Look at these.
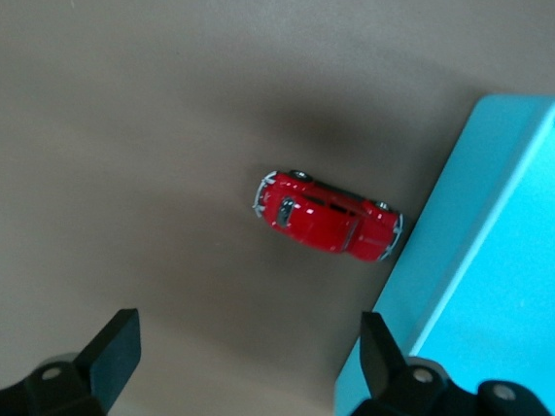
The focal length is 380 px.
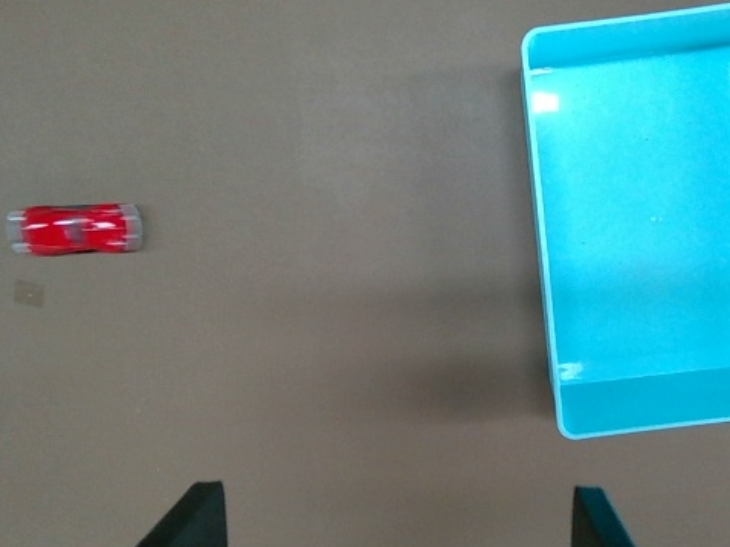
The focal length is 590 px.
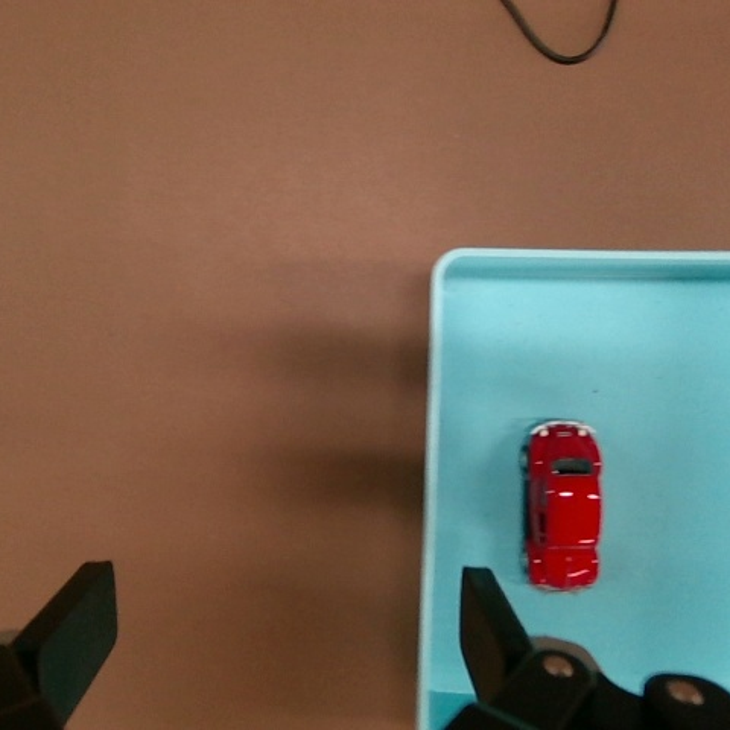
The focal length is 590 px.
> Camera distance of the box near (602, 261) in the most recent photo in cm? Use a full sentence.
The z-distance from the camera to the box near (602, 261) in the most recent photo is 28.8 centimeters.
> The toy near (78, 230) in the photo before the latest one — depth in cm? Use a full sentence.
Judging by eye, the toy near (78, 230) in the photo before the latest one is 52.3 centimeters from the camera.
